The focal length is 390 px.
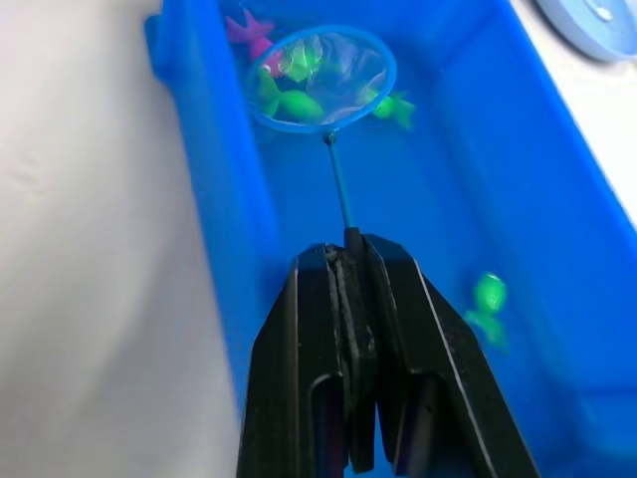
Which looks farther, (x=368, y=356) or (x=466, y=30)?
(x=466, y=30)

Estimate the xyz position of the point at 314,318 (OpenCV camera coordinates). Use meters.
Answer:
(-0.001, 0.013, 0.063)

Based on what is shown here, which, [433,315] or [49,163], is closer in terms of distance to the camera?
[433,315]

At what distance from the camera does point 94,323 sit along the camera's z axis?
14.7 cm

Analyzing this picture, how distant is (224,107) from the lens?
4.94 inches

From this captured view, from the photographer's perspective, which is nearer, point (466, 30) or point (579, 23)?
point (466, 30)

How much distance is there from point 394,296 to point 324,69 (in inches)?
6.24

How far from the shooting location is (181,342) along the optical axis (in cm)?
15.7

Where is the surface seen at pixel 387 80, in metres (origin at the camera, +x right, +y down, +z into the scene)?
(0.032, -0.073, 0.182)

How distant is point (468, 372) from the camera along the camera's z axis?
0.057 meters

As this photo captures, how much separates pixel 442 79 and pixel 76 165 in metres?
0.227

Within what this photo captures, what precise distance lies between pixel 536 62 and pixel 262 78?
0.156 meters

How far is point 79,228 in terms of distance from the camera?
0.522 feet

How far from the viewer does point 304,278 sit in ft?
0.233

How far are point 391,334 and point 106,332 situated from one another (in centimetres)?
12.9

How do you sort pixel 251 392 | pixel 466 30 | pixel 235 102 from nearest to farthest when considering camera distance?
pixel 251 392
pixel 235 102
pixel 466 30

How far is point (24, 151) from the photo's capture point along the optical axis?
0.163 m

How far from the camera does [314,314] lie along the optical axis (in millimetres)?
64

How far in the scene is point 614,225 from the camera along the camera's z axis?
19.6 cm

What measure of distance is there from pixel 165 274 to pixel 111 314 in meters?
0.025

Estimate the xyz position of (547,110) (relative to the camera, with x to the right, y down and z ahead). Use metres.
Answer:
(0.129, -0.070, 0.216)

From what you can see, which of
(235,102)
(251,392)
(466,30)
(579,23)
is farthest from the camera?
(579,23)

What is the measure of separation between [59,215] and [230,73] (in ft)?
0.303
